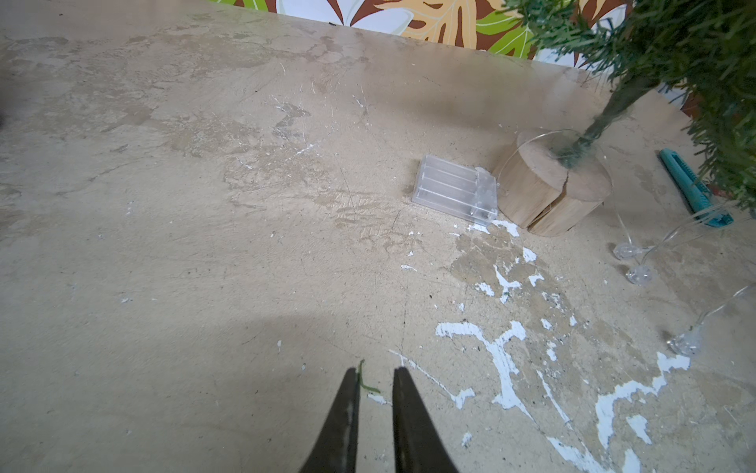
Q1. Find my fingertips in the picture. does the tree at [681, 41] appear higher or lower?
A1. higher

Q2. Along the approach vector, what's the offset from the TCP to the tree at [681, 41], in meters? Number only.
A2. 0.123

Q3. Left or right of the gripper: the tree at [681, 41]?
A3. right

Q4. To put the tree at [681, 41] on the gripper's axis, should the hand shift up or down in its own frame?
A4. up

